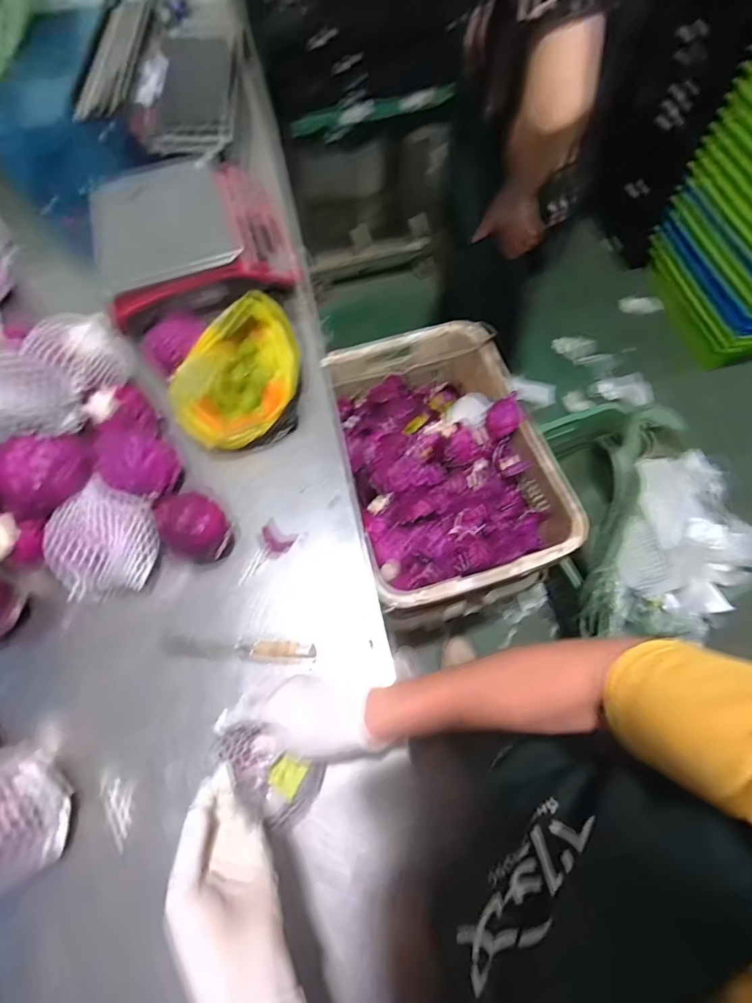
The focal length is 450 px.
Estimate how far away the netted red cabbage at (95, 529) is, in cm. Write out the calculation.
Opposite edges: (96, 473), (96, 599)
Physical size ≈ 16.5 cm
Apparent size = 599 − 473 = 126 px
Distance = focal length × physical size / apparent size = 450 × 16.5 / 126 = 58.9 cm
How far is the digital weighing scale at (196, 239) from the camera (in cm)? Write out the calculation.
Opposite edges: (95, 268), (279, 213)
Physical size ≈ 35.0 cm
Apparent size = √((279 − 95)² + (268 − 213)²) = 192 px
Distance = focal length × physical size / apparent size = 450 × 35.0 / 192 = 82.0 cm
